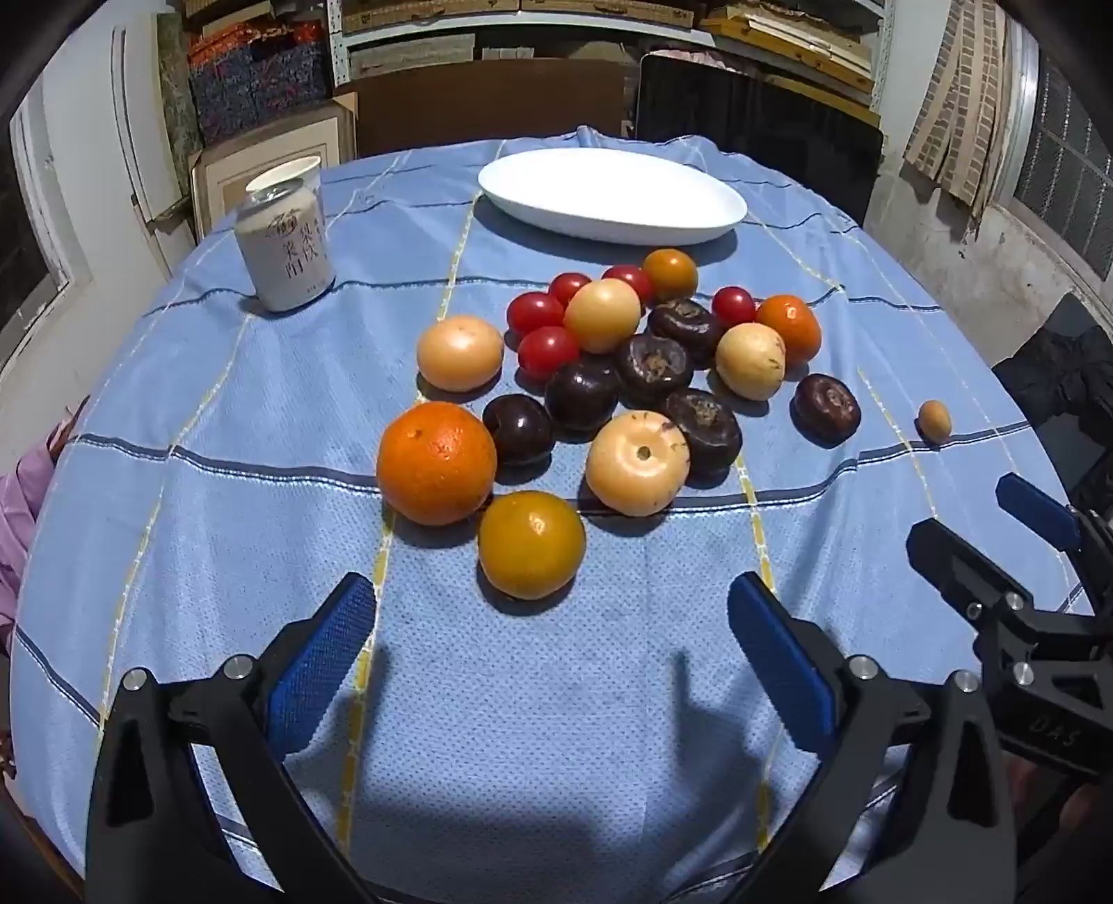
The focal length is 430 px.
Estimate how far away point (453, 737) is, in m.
0.12
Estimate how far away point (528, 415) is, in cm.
17.5
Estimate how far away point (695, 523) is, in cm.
17.2
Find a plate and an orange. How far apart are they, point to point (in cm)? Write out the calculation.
Plate: at (585, 192), depth ≈ 37.9 cm
Orange: at (435, 469), depth ≈ 14.2 cm
Gap across the image ≈ 28.7 cm
Depth gap = 37.9 − 14.2 = 23.7 cm
Distance = √(gap across the image² + depth gap²) = √(28.7² + 23.7²) = 37.2 cm
